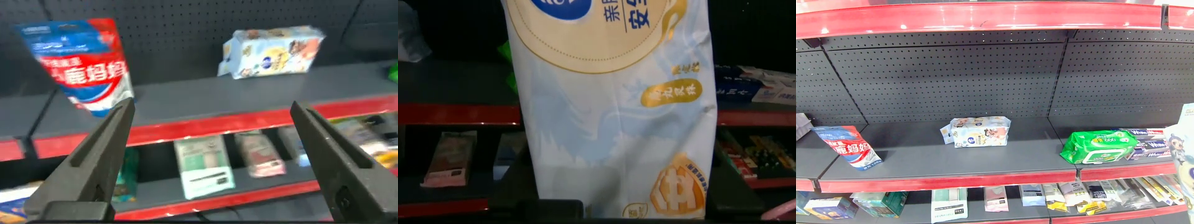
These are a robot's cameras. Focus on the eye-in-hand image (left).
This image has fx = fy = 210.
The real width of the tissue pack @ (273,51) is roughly 11cm.
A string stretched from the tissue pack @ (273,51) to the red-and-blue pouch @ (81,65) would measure 40cm.
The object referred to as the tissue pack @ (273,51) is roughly 24cm long.
